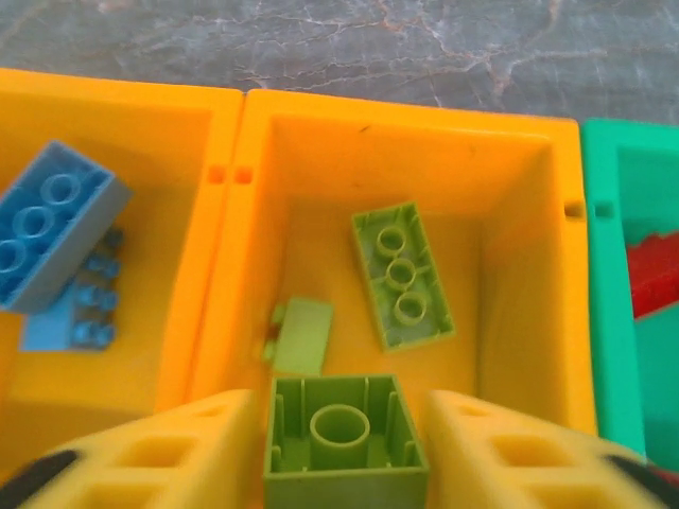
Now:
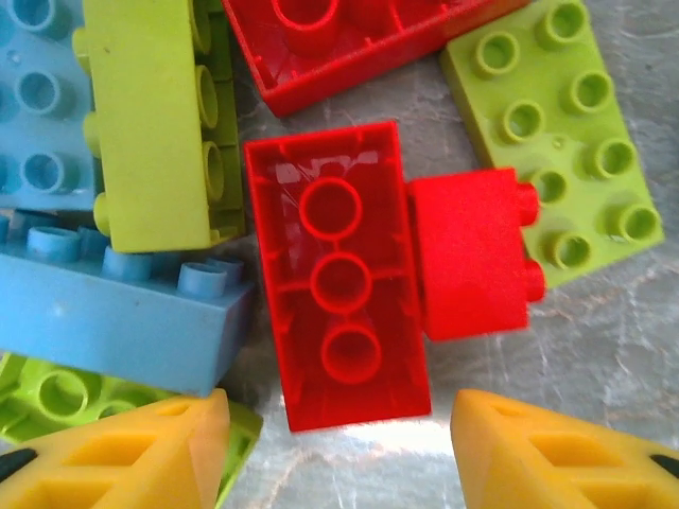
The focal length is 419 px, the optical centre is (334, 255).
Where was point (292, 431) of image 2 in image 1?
out of view
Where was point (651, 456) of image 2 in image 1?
on the gripper
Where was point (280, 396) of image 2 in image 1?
out of view
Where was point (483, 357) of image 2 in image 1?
out of view
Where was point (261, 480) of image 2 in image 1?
out of view
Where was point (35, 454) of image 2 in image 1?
on the gripper
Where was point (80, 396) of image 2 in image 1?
out of view
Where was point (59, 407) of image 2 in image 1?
out of view
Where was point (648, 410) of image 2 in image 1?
out of view
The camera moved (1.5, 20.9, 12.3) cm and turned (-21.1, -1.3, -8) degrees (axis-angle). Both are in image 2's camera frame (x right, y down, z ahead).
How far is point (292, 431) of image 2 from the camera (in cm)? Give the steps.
In image 1: out of view, so can't triangulate
Depth by eye ≈ 9.1 cm
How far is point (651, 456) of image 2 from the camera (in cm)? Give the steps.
In image 1: it moves with the camera, so can't triangulate
Depth by eye ≈ 6.3 cm
